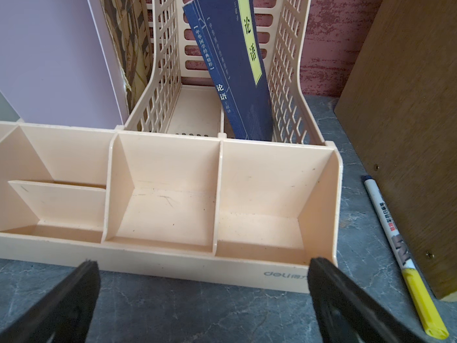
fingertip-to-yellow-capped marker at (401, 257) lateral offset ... right: 7 in
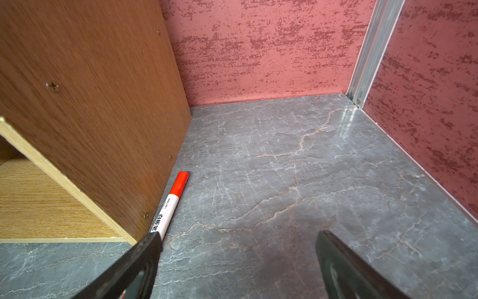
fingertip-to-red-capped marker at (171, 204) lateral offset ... left: 3 in
